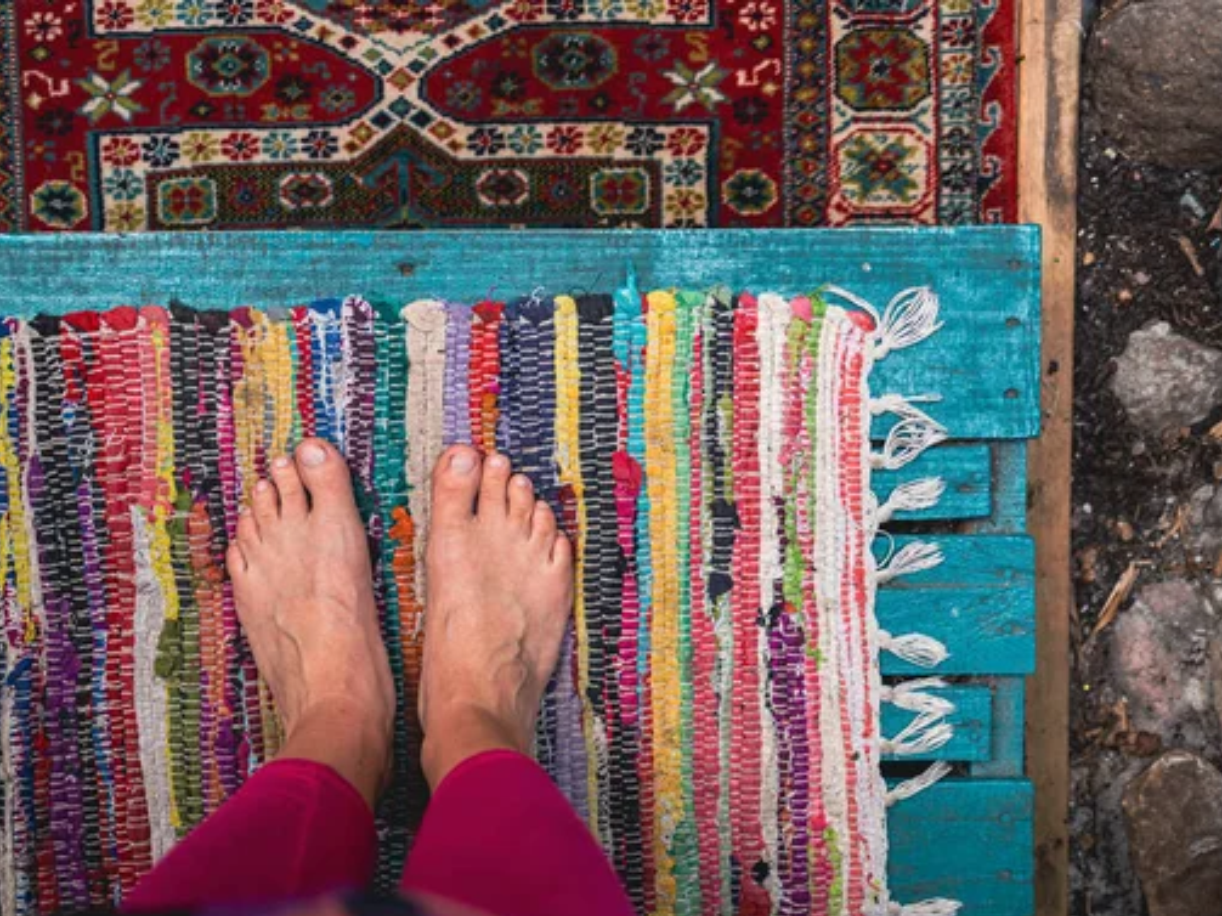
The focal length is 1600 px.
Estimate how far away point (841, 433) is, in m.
0.982
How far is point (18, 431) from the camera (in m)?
0.965
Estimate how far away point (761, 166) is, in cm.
107.8
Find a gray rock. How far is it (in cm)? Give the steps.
Pixel: (1164, 659)
Edges: (1164, 581), (1164, 739)
Size in the image = 739 - 581 = 158 px
True size ≈ 10.9 cm
Distance from the camera = focal length * true size / size in the image = 1600 * 10.9 / 158 = 110.4 cm
